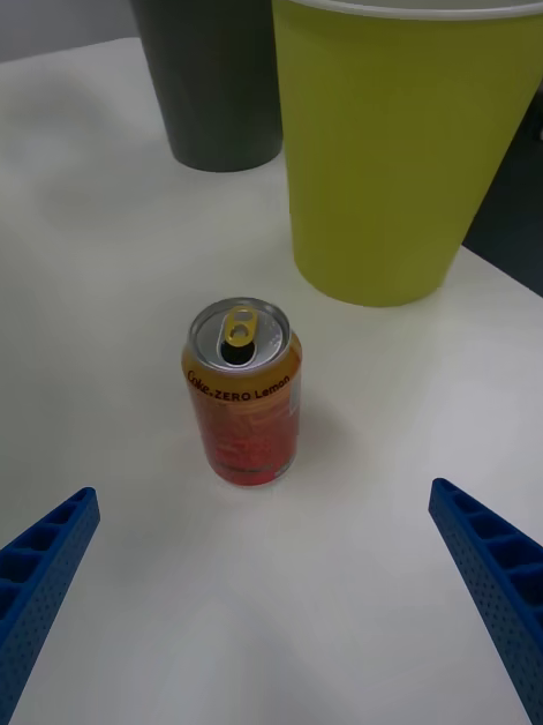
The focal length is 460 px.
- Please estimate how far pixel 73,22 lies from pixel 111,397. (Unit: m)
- About 1.005 metres.
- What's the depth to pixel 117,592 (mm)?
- About 272 millimetres.
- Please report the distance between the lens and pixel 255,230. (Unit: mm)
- About 527 millimetres.
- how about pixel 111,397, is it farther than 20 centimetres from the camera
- Yes.
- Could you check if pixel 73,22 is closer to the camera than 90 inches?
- Yes.
